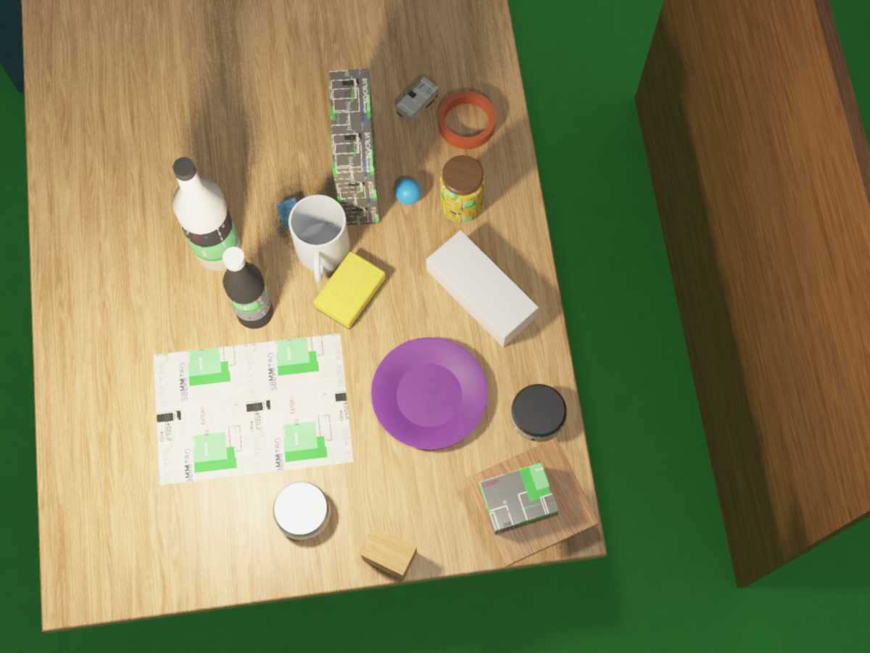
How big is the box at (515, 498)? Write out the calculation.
True span ≈ 9.5 cm
Edge pixels: (485, 508), (550, 488)
Apparent span = √((550 - 485)² + (508 - 488)²) = 68 px
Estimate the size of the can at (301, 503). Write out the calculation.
True span ≈ 8.7 cm
Edge pixels: (301, 481), (301, 540)
Apparent span = 540 - 481 = 59 px
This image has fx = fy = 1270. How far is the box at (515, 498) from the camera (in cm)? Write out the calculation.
Depth = focal length · true span / apparent span = 1270 · 9.5 / 68 = 177.4 cm
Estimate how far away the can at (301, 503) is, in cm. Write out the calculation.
Depth = focal length · true span / apparent span = 1270 · 8.7 / 59 = 187.3 cm
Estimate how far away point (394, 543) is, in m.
1.857
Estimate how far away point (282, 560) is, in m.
1.902
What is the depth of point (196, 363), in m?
2.003
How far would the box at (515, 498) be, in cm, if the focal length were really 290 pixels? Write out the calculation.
Depth = focal length · true span / apparent span = 290 · 9.5 / 68 = 40.5 cm
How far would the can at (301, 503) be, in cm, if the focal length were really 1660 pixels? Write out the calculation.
Depth = focal length · true span / apparent span = 1660 · 8.7 / 59 = 244.8 cm
